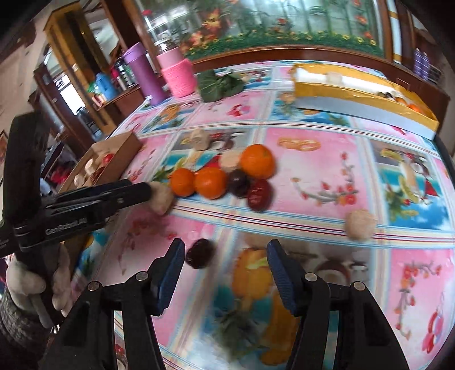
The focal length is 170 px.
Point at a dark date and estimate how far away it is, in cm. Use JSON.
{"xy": [200, 253], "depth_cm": 13.4}
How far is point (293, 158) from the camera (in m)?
0.183
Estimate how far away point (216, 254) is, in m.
0.145
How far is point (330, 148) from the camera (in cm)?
17.5
